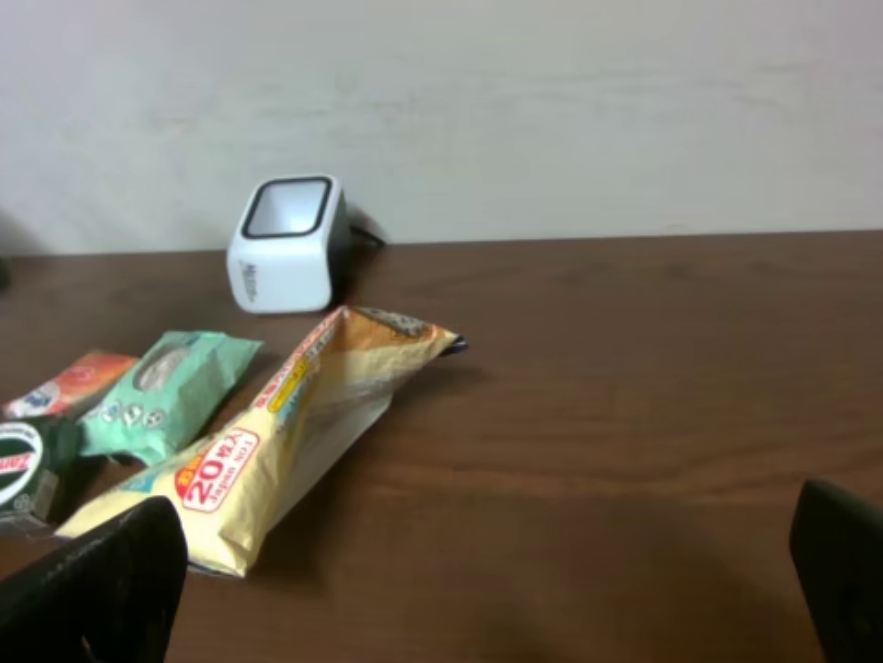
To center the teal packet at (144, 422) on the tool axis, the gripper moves 7.9 inches to the left and 5.0 inches down.
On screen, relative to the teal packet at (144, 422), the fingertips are lower.
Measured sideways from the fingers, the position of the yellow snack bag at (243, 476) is 3.8 inches to the left.
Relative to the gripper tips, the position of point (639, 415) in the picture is higher.
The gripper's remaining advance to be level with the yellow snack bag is 5.0 inches.
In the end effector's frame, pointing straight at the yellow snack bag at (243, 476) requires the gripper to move down.
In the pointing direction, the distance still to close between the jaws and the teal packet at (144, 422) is 8.9 inches.
